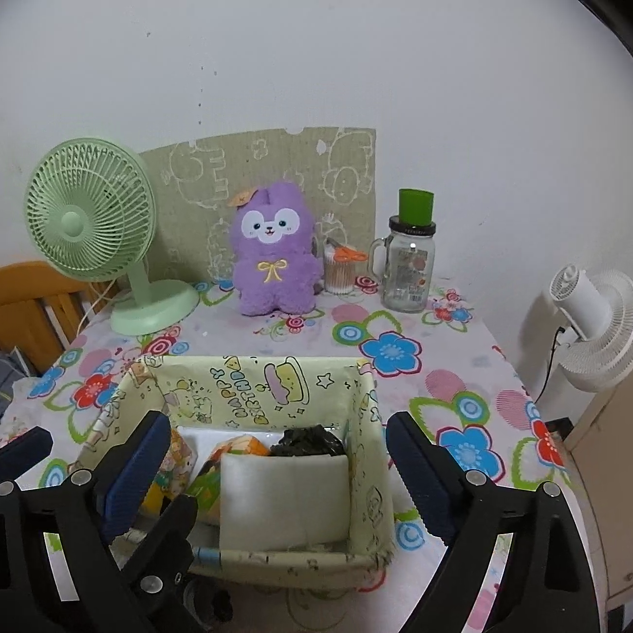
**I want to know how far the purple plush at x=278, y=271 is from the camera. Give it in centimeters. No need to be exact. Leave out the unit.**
43

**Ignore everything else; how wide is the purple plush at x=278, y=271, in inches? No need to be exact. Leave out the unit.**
5

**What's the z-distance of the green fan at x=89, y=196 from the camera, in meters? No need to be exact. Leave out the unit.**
0.29

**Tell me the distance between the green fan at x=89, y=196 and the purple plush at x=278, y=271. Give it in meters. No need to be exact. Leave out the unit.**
0.29

